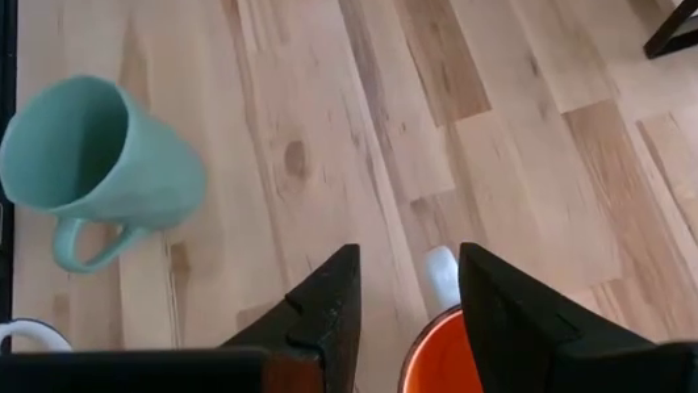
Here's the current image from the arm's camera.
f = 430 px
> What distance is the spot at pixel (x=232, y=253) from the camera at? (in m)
0.324
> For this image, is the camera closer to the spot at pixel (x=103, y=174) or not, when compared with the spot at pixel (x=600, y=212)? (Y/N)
N
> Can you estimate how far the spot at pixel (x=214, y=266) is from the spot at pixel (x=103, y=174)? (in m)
0.112
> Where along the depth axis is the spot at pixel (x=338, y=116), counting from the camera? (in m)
0.336
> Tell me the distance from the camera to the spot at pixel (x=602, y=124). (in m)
0.288
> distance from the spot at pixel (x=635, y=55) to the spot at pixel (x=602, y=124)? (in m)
0.060
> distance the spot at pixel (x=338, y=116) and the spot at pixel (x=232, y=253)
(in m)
0.132
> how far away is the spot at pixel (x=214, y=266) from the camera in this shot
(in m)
0.325
